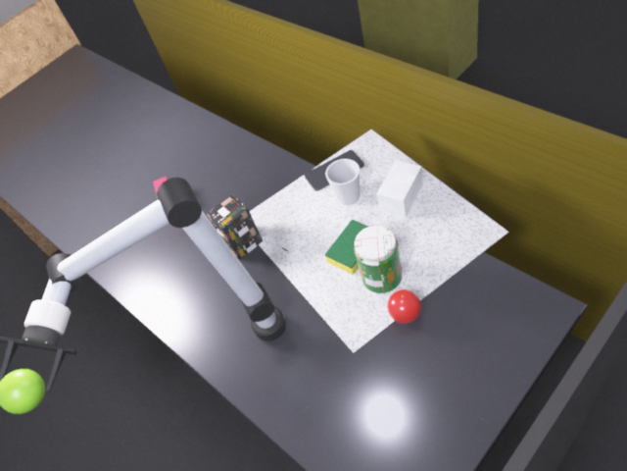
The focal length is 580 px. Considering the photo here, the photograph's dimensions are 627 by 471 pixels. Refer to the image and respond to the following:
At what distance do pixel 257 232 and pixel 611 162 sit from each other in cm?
79.1

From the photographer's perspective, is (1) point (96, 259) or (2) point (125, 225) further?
(1) point (96, 259)

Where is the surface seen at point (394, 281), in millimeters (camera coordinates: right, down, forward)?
(170, 96, 1211)

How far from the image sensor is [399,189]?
4.320 ft

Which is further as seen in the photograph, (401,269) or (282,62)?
(282,62)

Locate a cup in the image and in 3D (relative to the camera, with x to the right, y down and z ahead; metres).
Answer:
(344, 175), at (0.075, -0.147, 1.405)

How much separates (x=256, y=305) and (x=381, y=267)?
260 millimetres

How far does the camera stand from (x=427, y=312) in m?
1.192

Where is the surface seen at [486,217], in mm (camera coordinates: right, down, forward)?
(391, -41, 1303)

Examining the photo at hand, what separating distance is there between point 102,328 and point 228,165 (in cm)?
98.5

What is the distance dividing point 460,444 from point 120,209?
104.8 cm

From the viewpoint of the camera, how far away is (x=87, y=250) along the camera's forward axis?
103.0 centimetres

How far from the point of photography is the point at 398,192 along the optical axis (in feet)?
4.305

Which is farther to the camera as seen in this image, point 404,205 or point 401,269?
point 404,205

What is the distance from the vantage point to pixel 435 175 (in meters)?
1.694

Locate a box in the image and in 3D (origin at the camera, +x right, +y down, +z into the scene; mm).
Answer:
(400,188), at (198, -106, 1318)

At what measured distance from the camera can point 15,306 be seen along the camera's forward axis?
2.329 metres

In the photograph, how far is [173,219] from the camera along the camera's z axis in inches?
34.39

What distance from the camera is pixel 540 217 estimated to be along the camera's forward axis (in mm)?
1507

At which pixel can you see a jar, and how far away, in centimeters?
(378, 259), 113.9 centimeters
